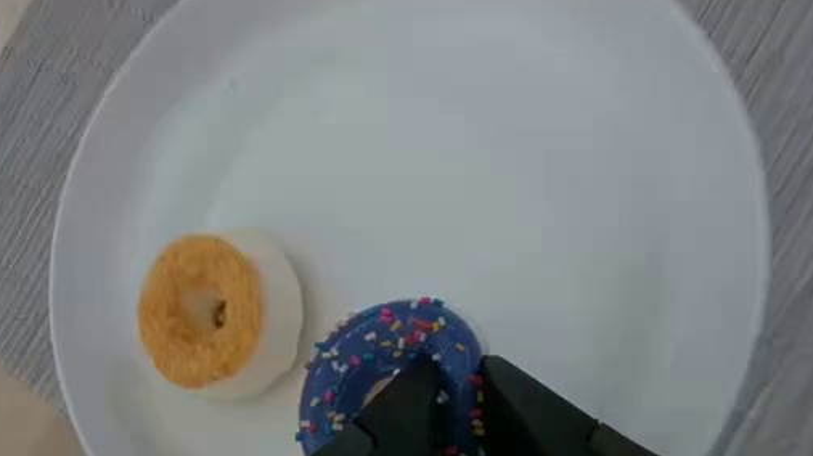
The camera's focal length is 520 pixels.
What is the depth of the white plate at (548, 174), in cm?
14.0
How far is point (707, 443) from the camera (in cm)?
10.8
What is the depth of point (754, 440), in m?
0.123
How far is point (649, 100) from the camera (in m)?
0.127
